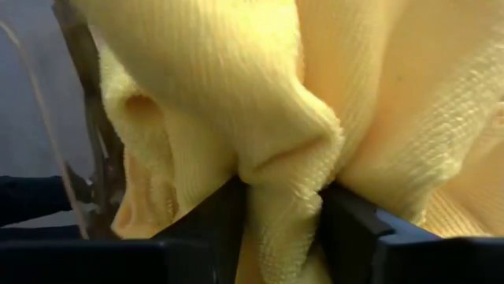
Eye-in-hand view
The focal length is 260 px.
Prompt: Is the separation between the yellow microfiber towel located at column 300, row 93 and the tool tip below 8 centimetres? Answer yes or no.
Response: Yes

